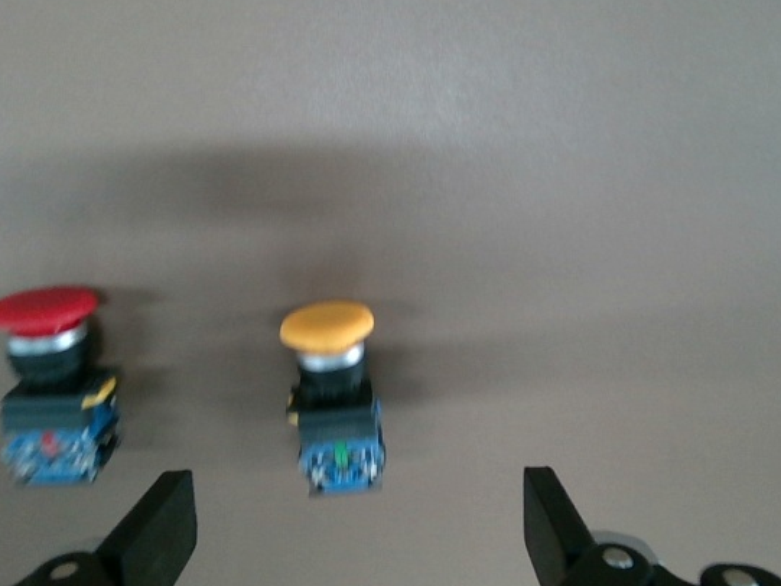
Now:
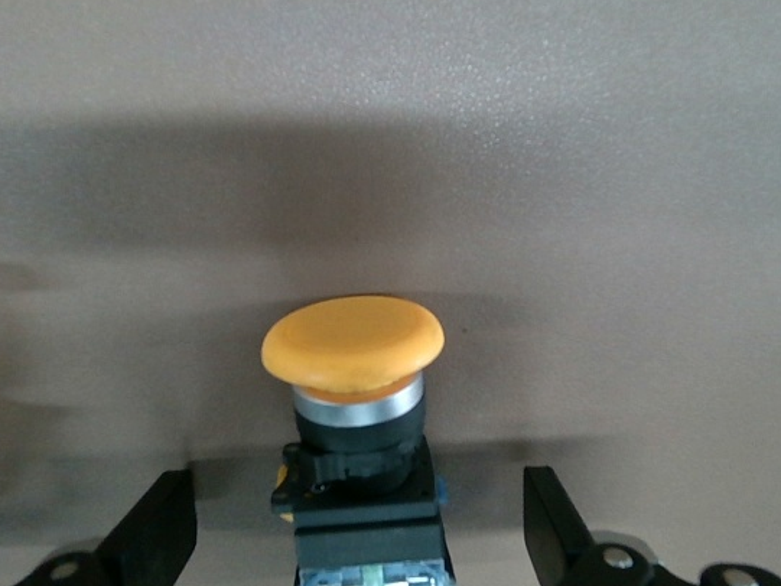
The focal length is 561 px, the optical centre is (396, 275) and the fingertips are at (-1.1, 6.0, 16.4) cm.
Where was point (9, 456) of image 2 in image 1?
[136, 396]
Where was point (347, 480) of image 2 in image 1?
[325, 399]
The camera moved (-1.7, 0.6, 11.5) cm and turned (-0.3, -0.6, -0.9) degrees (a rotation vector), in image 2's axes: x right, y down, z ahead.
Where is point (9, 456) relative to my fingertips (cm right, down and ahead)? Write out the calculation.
Same point in image 1: (136, 396)
Lens distortion: small
With the camera's turn undone = (136, 396) rotated by (0.3, 0.6, 0.9) degrees = (142, 388)
Parallax in x = 142 − 9 = 133 px
Pixels from centre = 142 − 396 = -254 px
Depth = (focal length × move right − pixels from centre × move ahead) / parallax = (561 × (-1.7) − (-254) × 11.5) / 133 = (-953.7 − (-2921)) / 133 = 1967.3 / 133 = 14.8 cm
Right of the camera ≈ -10.4 cm
Down from the camera ≈ 4.9 cm
From the fingertips = (right, down, depth) − fingertips = (-10.4, 4.9, 14.8) − (-1.1, 6.0, 16.4) = (-9.3, -1.1, -1.6) cm
Between the fingers? no
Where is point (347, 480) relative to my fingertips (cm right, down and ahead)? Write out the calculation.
Same point in image 1: (325, 399)
Lens distortion: small
With the camera's turn undone = (325, 399) rotated by (0.3, 0.6, 0.9) degrees = (329, 395)
Parallax in y = 395 − 480 = -85 px
Pixels from centre = 395 − 275 = 120 px
Depth = (focal length × move down − pixels from centre × move ahead) / parallax = (561 × 0.6 − 120 × 11.5) / (-85) = (336.6 − 1380) / (-85) = -1043.4 / (-85) = 12.3 cm
Right of the camera = (x − centre x) × depth / focal length = (347 − 396) × 12.3 / 561 = -1.1 cm
Down from the camera = (y − centre y) × depth / focal length = (480 − 275) × 12.3 / 561 = 4.5 cm
From the fingertips = (right, down, depth) − fingertips = (-1.1, 4.5, 12.3) − (-1.1, 6.0, 16.4) = (0.0, -1.5, -4.1) cm
Between the fingers? no
